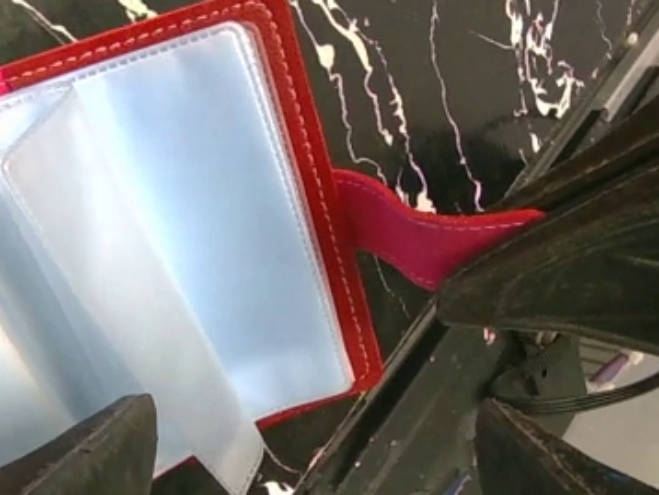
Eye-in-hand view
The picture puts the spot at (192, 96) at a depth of 6.1 inches.
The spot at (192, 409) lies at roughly 6.6 inches from the camera.
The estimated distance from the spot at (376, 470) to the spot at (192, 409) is 4.8 inches.
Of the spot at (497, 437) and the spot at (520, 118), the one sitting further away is the spot at (520, 118).
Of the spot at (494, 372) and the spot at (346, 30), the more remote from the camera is the spot at (494, 372).
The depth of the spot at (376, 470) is 10.5 inches.
